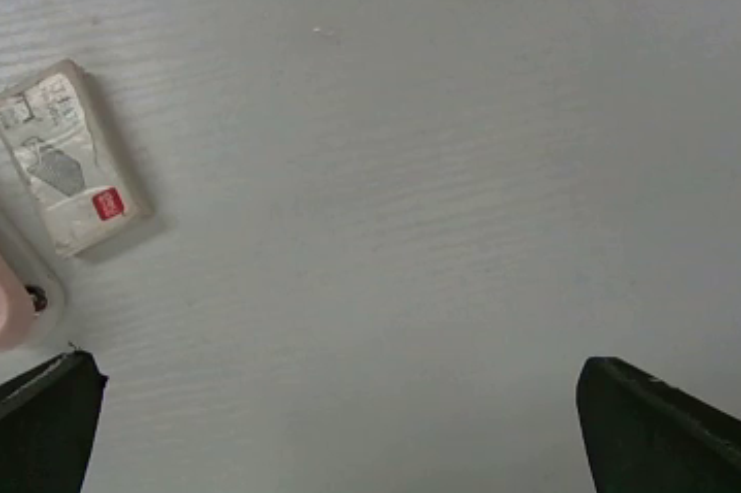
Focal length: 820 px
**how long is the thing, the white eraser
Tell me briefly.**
About 0.054 metres.

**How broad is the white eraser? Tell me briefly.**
Something like 0.028 metres.

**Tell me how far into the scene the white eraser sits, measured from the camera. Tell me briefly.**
0.248 metres.

